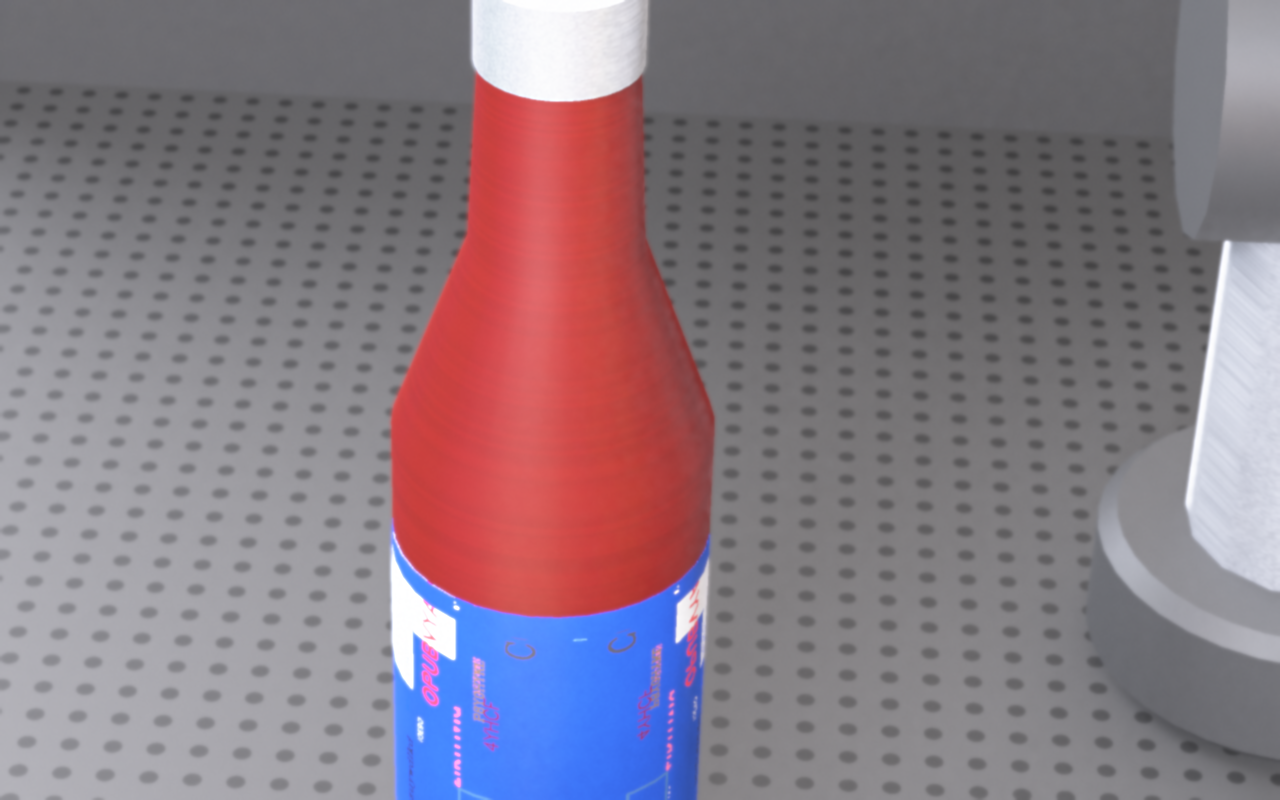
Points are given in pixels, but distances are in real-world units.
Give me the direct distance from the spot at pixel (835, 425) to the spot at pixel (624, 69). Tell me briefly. Just about 0.306 meters.
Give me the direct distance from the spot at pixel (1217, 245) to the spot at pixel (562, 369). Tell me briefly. Just about 0.393 meters.
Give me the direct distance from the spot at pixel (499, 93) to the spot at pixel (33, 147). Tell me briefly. Just about 0.423 meters.
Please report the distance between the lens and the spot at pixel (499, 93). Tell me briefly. 0.577 meters.
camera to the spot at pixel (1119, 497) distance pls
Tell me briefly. Around 0.788 meters.
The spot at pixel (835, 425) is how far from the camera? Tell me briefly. About 0.869 meters.
